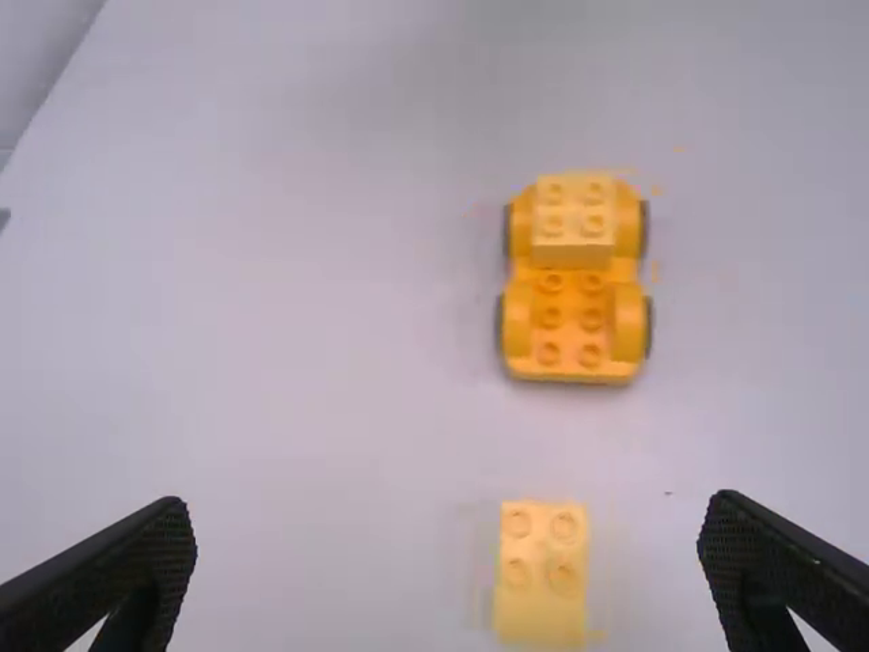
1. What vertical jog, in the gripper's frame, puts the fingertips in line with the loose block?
Down 3.2 in
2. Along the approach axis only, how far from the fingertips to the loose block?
2.2 in
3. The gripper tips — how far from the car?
5.8 in
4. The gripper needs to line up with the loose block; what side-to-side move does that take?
Right 1.3 in
